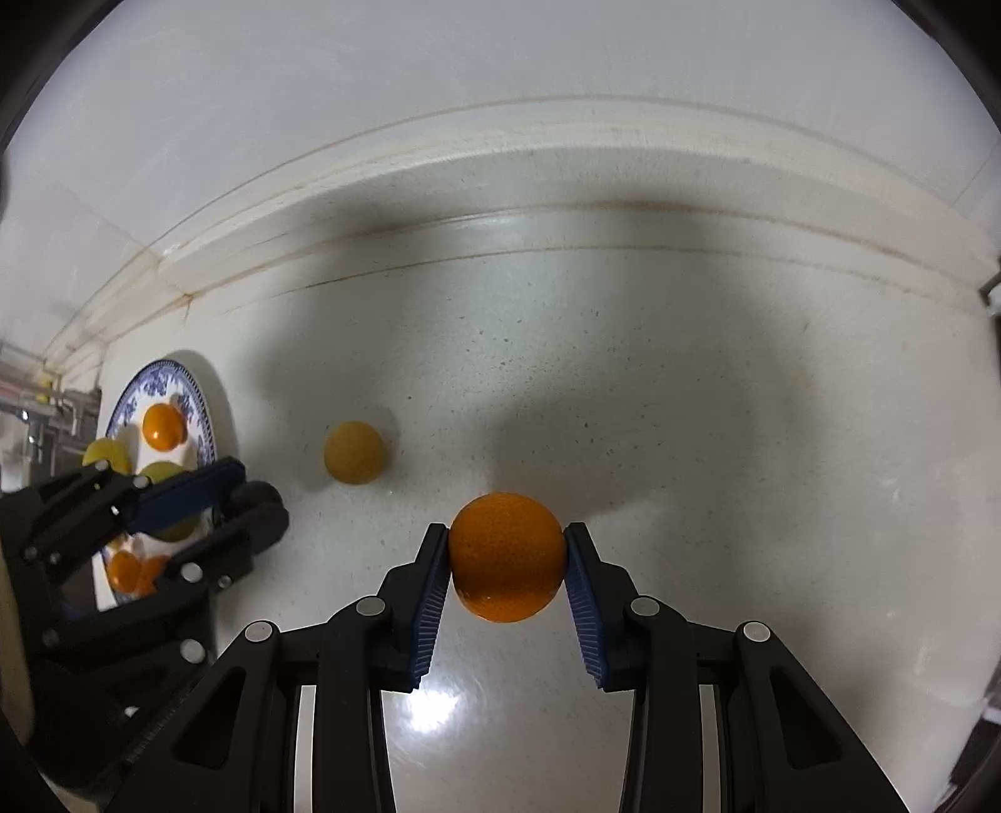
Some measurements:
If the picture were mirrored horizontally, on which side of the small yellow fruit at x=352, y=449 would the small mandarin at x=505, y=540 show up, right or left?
Left

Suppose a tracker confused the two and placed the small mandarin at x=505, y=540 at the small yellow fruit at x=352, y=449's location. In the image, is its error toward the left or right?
Left

